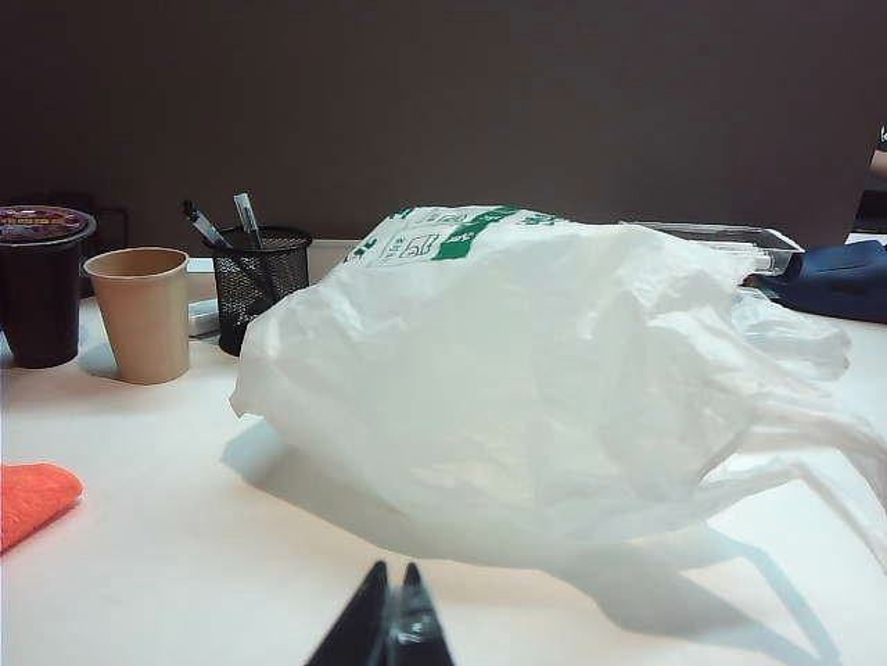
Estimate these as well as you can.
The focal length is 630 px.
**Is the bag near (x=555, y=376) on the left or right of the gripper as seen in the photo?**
Right, that's it.

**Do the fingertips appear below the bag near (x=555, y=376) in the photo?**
Yes.

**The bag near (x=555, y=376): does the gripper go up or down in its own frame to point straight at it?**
To aim directly at the bag near (x=555, y=376), the end effector must shift, in its own frame, down.

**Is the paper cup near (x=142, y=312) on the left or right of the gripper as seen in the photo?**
Left, that's it.

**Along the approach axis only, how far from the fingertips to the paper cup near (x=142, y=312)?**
I'd say 35.4 centimeters.

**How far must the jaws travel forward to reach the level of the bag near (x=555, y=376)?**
About 20.0 centimeters.

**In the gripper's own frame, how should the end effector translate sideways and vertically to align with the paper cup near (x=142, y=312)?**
You'd move 22.8 centimeters to the left and 13.5 centimeters down.

